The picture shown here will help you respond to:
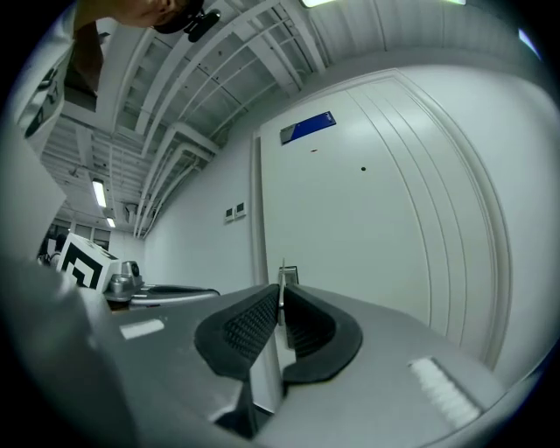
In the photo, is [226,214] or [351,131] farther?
[226,214]

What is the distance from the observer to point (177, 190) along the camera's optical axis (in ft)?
5.381

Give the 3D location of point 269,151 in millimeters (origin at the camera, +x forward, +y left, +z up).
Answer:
(636, 67, 354)

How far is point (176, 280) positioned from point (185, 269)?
1.076 feet

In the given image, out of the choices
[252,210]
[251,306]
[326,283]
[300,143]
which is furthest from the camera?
[252,210]

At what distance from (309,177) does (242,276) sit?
577mm

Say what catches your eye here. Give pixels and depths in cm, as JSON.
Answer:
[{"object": "lock plate", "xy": [290, 276], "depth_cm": 44.3}]

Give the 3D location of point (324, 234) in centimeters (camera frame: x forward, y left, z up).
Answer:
(43.0, -13.8, -5.0)

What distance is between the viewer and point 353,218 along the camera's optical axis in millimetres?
398

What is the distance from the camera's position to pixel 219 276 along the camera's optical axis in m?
0.748

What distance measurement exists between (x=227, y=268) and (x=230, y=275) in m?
0.046

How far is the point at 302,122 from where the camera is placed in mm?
587

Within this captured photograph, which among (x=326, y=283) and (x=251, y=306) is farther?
(x=326, y=283)

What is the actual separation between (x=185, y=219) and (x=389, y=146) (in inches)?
66.49

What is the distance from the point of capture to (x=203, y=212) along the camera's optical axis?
39.82 inches

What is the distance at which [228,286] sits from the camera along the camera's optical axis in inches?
27.06

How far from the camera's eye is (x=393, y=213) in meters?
0.341

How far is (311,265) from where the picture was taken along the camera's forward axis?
1.396 feet
